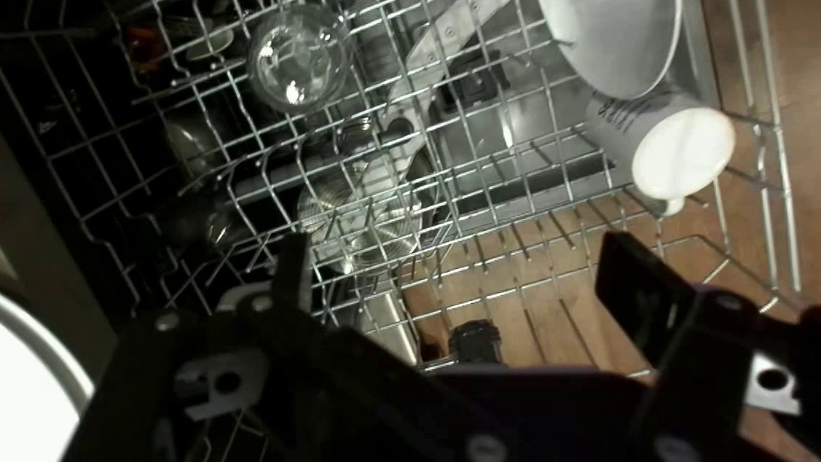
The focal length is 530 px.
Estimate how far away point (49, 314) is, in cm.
29.3
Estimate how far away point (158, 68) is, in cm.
55.7
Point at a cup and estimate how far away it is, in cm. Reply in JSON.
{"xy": [661, 132], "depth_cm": 42.3}
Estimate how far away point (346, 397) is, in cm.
8.4
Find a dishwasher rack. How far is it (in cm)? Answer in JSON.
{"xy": [531, 197], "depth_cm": 57.5}
